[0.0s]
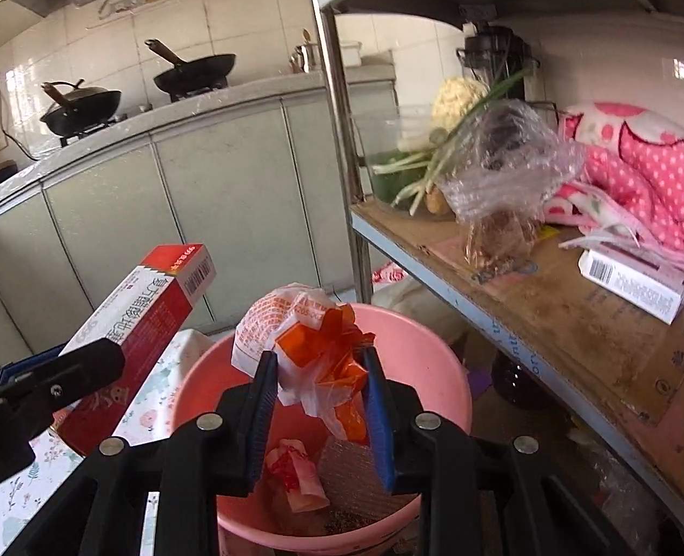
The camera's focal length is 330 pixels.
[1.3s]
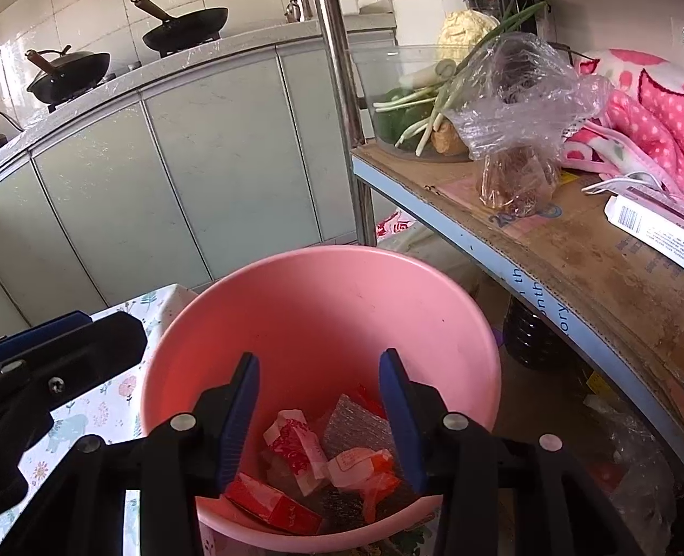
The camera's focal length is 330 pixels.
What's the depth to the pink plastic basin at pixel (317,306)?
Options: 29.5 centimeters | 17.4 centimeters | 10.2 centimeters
29.5 centimeters
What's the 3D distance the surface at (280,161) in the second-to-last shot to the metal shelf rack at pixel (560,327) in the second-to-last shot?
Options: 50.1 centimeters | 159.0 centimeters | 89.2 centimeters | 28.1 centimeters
89.2 centimeters
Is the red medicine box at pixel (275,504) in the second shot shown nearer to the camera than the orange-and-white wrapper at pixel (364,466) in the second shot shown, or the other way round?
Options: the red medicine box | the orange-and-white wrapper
the red medicine box
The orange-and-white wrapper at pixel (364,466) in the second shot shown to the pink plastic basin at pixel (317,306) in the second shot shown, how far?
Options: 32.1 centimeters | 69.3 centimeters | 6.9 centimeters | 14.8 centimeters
14.8 centimeters
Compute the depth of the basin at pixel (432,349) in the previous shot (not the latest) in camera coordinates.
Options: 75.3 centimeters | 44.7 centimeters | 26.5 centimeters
26.5 centimeters
